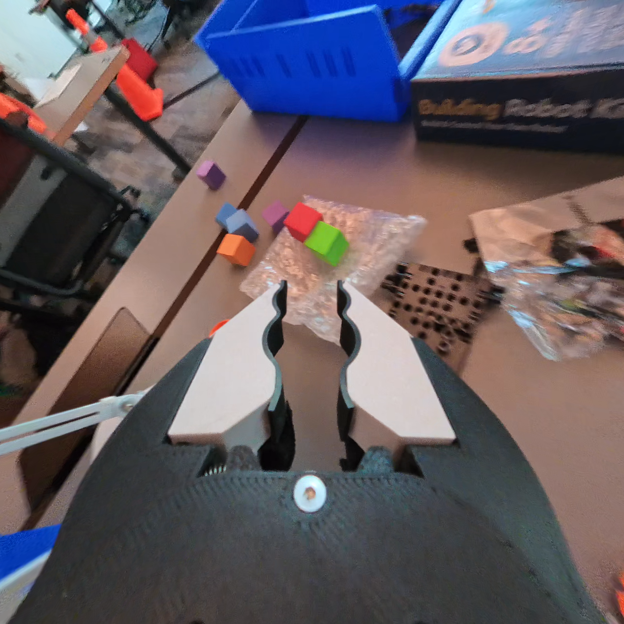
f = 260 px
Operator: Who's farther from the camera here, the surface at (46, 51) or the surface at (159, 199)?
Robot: the surface at (46, 51)
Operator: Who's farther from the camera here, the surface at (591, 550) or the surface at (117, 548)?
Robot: the surface at (591, 550)
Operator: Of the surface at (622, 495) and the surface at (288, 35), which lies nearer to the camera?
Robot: the surface at (622, 495)
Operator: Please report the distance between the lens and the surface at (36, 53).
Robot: 458.7 cm
